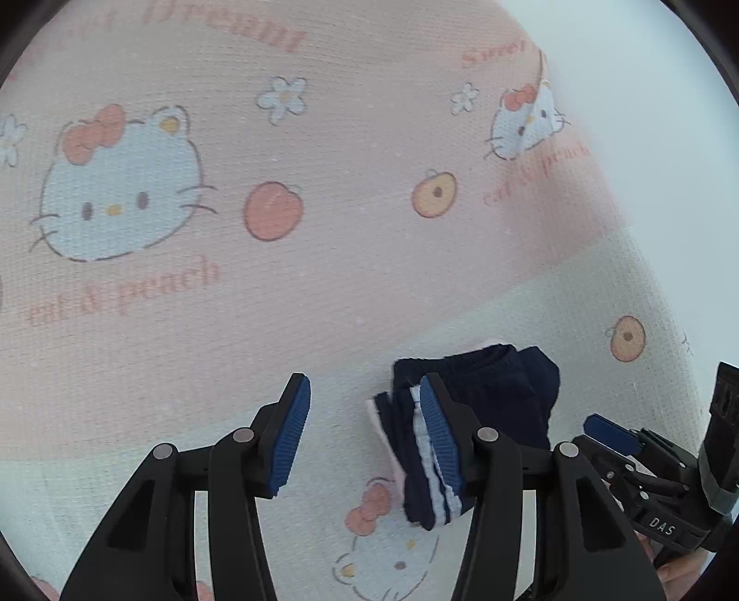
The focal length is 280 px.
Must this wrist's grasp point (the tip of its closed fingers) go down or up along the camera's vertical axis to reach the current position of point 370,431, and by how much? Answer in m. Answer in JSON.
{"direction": "down", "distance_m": 0.077}

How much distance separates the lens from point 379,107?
0.281 meters

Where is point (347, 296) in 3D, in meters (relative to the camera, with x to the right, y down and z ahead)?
(-0.016, -0.010, 0.302)

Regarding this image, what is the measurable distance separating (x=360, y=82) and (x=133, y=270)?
0.310 m

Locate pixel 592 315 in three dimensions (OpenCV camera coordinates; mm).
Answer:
(299, 12, 280)

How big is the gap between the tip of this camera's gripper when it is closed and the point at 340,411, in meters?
0.125

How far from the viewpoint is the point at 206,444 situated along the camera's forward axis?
18.2cm

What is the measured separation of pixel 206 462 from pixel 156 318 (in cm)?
19.8

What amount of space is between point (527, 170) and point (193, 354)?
0.458 metres

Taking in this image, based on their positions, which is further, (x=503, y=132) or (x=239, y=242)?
(x=503, y=132)

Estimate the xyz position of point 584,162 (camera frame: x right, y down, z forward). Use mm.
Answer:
(310, -200, 269)

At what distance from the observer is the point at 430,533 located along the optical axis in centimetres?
19.9

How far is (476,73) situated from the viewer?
28.1 cm

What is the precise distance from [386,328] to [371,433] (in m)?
0.112

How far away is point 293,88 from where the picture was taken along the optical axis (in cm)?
22.5

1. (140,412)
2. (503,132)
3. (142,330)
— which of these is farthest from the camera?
(503,132)

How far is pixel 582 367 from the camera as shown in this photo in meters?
0.290

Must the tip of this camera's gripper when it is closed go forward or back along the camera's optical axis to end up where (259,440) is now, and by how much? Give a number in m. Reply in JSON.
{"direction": "back", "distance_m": 0.055}

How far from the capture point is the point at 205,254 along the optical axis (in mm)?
246

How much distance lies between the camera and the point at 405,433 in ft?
0.685

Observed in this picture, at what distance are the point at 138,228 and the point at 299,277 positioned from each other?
177mm

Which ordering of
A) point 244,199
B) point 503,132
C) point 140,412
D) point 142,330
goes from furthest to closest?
point 503,132 > point 244,199 > point 142,330 > point 140,412

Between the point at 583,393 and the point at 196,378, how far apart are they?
447 mm

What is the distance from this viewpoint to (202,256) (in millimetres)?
244

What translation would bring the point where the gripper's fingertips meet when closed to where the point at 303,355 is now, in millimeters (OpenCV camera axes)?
(-54, 10, 123)

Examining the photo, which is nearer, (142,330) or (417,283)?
(142,330)

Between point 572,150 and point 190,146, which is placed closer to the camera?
point 190,146
